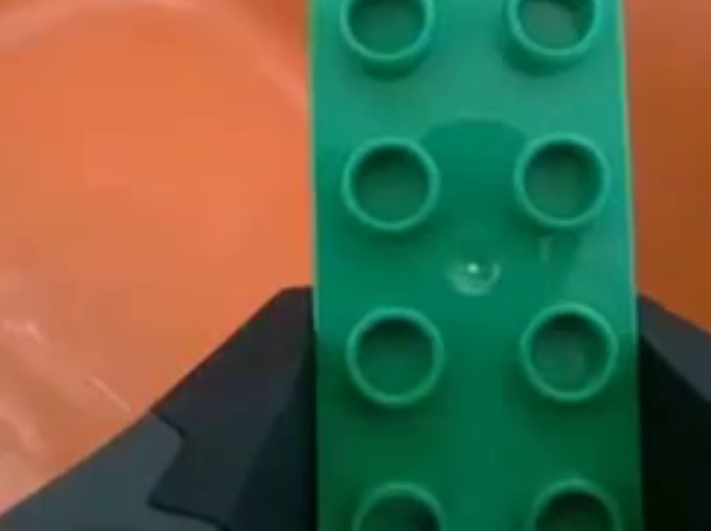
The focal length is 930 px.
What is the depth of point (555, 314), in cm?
9.2
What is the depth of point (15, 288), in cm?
21.1
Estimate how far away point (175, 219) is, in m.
0.231
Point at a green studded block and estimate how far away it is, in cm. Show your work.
Pixel: (471, 233)
Endpoints: (314, 280), (633, 273)
Apparent span = √((633 - 314)² + (280 - 273)²) = 319 px
Real span ≈ 3.2 cm
Depth = focal length × real span / apparent span = 930 × 3.2 / 319 = 9.3 cm
